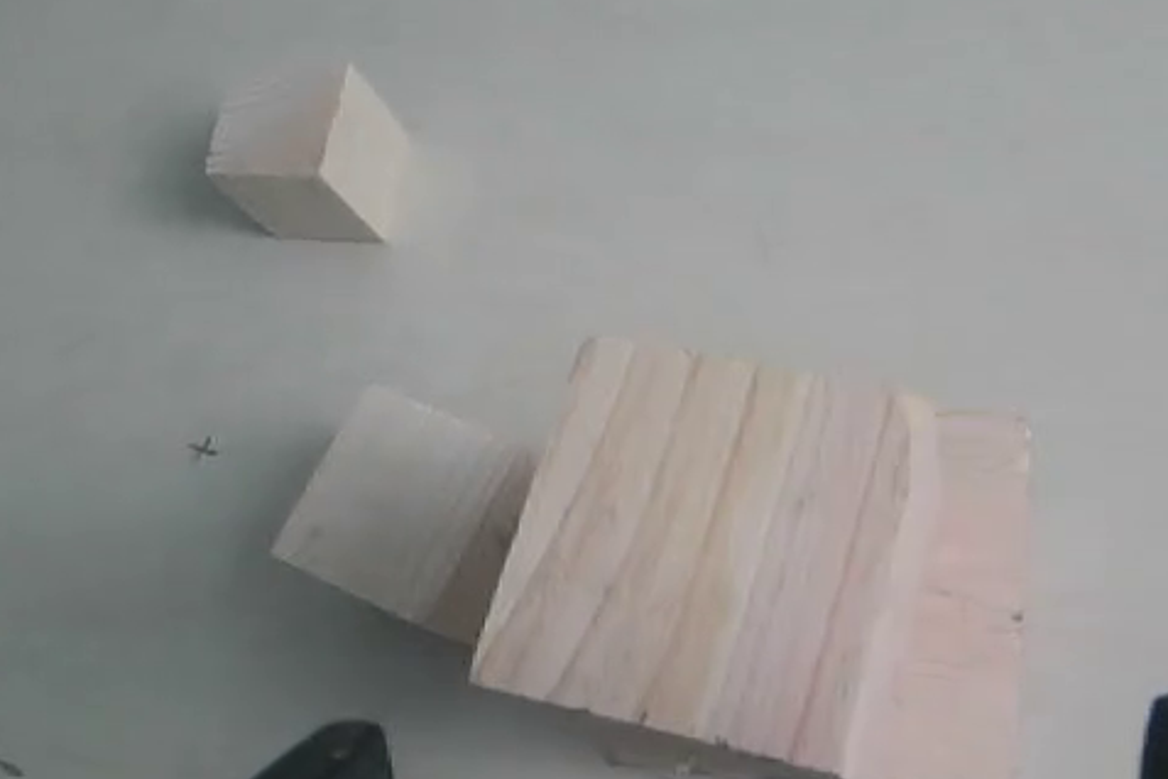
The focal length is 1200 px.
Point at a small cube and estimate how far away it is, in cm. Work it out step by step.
Position in the image: (307, 153)
Edge pixels: (212, 146), (408, 156)
Size in pixels = sqrt((408 - 212)^2 + (156 - 146)^2) = 196 px
Physical size: about 5.8 cm
Distance from the camera = focal length * physical size / size in pixels = 1200 * 5.8 / 196 = 35.5 cm
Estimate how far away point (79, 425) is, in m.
0.39
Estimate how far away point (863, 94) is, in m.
0.37
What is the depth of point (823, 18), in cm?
38.1
